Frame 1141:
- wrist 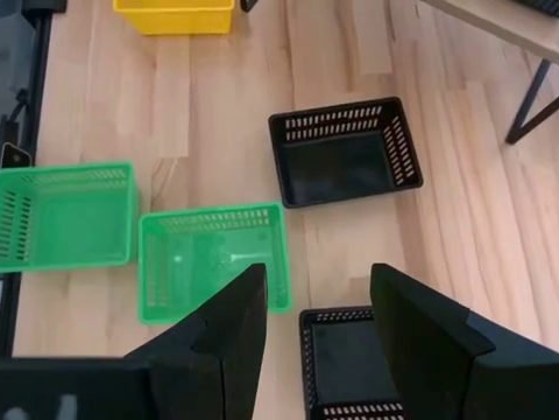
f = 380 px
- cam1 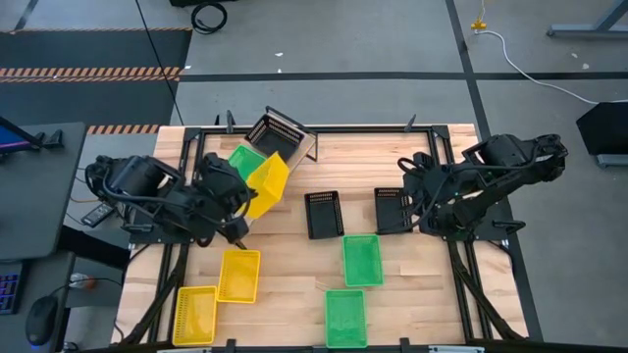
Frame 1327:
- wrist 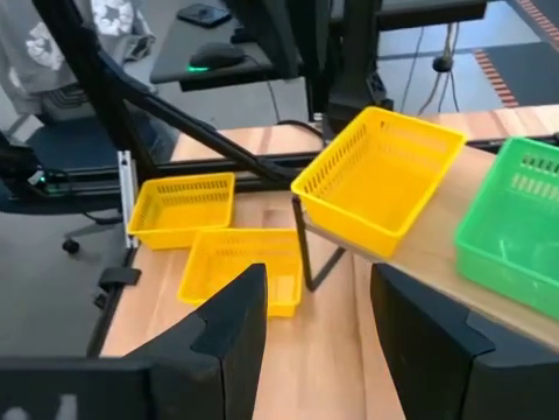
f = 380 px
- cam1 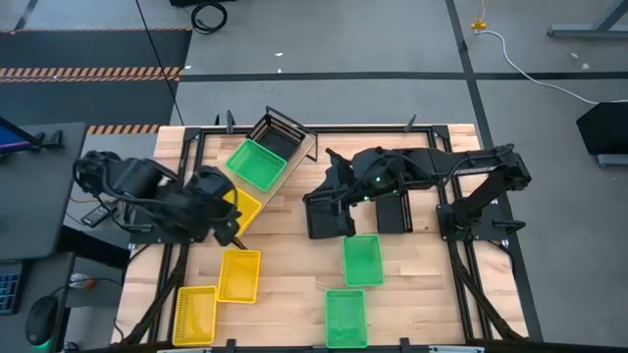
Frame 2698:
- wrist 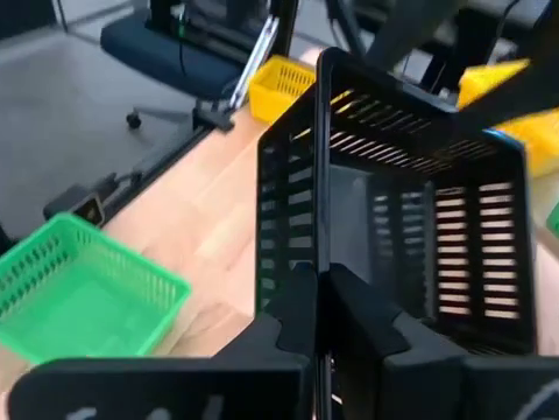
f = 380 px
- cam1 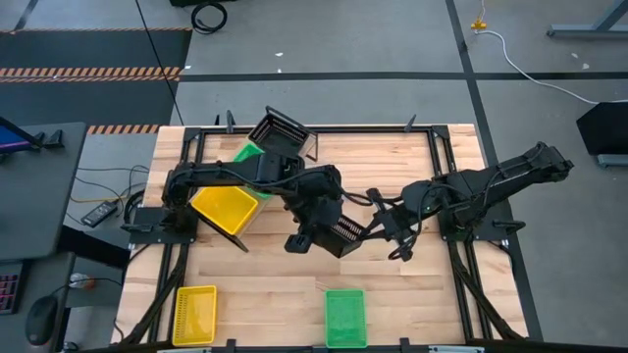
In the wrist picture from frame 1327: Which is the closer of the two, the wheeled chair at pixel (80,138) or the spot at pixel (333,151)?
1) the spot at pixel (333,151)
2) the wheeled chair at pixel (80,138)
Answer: 1
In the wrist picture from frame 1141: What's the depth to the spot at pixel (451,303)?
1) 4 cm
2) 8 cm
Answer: 2
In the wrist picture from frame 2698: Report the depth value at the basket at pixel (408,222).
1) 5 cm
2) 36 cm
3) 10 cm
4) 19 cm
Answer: 4
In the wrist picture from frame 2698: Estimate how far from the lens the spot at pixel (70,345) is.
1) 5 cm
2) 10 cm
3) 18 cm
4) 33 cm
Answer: 4
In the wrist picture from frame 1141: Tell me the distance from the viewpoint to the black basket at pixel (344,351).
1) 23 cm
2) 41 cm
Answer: 2
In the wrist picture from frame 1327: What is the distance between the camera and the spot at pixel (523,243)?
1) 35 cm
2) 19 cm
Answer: 1
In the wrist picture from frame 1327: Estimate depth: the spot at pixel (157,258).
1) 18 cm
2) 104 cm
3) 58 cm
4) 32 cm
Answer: 3
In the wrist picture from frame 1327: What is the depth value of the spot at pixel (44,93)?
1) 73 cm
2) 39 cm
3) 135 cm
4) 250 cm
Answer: 3
